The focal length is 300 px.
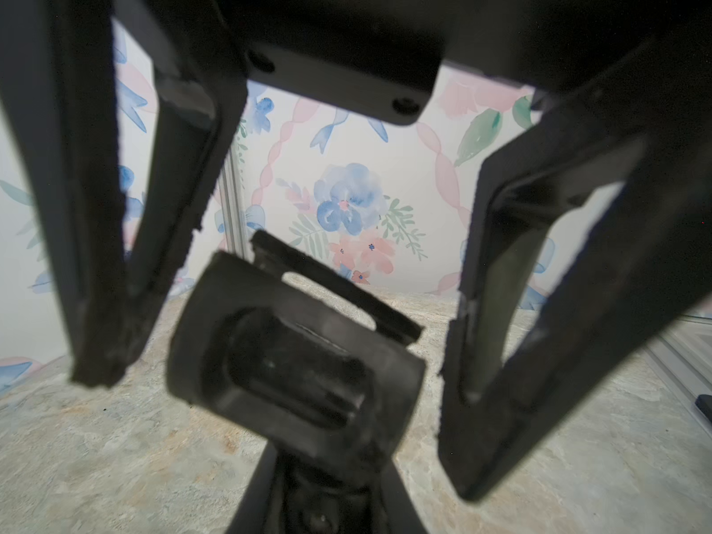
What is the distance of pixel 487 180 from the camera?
7.9 centimetres

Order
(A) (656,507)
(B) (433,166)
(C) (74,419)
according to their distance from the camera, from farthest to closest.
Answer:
(B) (433,166) → (C) (74,419) → (A) (656,507)

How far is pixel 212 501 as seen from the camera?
8.89 inches

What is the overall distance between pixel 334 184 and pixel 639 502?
546mm

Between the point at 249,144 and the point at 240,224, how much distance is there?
6.75 inches

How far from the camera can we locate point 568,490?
0.844ft

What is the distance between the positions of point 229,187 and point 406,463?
24.07 inches

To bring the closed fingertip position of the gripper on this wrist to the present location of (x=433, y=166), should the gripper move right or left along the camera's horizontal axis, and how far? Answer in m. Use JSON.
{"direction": "right", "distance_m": 0.140}

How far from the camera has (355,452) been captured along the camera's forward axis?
60mm

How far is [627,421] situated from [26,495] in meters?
0.55

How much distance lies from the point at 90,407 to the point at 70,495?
0.334 feet

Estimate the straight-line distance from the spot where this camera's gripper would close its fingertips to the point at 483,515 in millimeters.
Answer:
214

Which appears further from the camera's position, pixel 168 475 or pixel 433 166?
pixel 433 166

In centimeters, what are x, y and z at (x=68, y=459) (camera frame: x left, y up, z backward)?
(26.4, -16.6, -24.5)

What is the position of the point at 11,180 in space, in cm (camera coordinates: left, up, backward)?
(42.2, 9.9, -32.3)

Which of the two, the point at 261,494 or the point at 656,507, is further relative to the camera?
the point at 656,507

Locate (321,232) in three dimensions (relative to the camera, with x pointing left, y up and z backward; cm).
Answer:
(7.8, 6.8, -64.3)

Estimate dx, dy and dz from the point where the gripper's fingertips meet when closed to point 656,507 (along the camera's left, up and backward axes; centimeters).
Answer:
(-23.7, -12.0, -15.7)

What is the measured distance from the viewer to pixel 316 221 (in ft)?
2.10

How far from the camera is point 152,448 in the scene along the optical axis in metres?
0.26

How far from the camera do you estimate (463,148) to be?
20.34 inches

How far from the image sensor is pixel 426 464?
0.27m

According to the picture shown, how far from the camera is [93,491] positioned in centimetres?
22.4

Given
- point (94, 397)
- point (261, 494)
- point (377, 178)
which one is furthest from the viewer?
point (377, 178)

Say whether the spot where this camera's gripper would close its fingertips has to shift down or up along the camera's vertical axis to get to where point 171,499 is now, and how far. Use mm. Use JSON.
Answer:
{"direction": "down", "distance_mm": 125}

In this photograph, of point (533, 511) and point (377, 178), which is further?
point (377, 178)

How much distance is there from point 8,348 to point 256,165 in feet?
1.60
